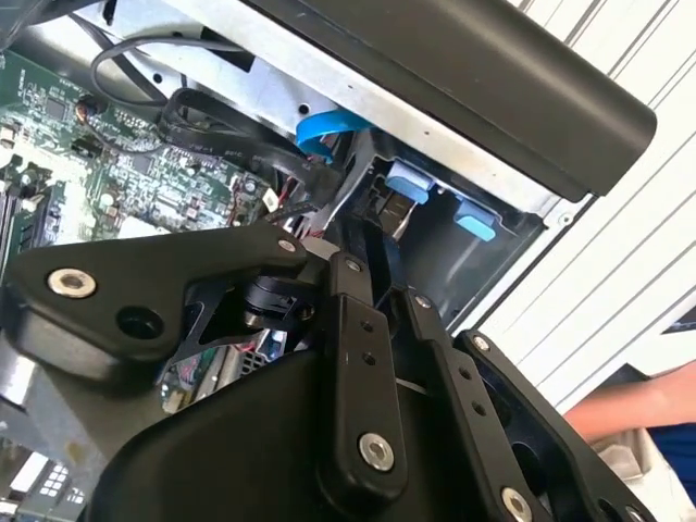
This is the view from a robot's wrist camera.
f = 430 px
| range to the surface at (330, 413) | 7.1 cm |
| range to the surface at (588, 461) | 8.9 cm |
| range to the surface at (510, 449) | 7.8 cm |
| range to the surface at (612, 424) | 59.7 cm |
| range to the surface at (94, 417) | 6.2 cm |
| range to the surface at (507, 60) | 12.7 cm |
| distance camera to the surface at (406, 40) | 12.2 cm |
